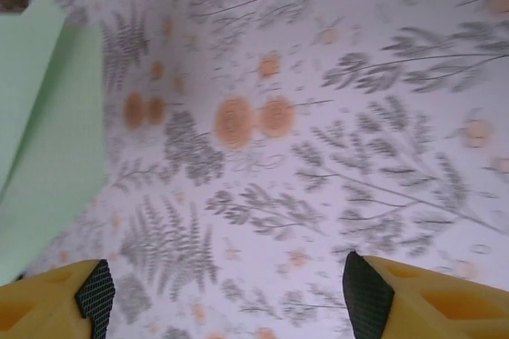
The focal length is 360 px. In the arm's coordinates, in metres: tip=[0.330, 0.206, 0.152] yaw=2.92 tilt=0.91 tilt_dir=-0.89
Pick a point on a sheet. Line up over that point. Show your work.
Sheet: at (14, 104)
Where the gripper would land: (409, 214)
Offset right in the image: about -0.156 m
Offset up in the image: about 0.065 m
Image right, in the arm's axes = (cos(yaw), sin(yaw)) = (cos(2.92), sin(2.92)) = (-0.976, 0.220)
Image up, in the arm's axes = (-sin(yaw), cos(yaw)) = (-0.220, -0.976)
Move = offset right * image right + offset up * image up = -0.156 * (-0.976, 0.220) + 0.065 * (-0.220, -0.976) = (0.138, -0.098) m
Goal = tip + move = (0.330, 0.206) + (0.138, -0.098) = (0.468, 0.108) m
Distance to move = sqrt(0.138^2 + (-0.098)^2) = 0.169 m
Lined up to begin with (within 0.02 m)? 0.169 >= 0.02, so no
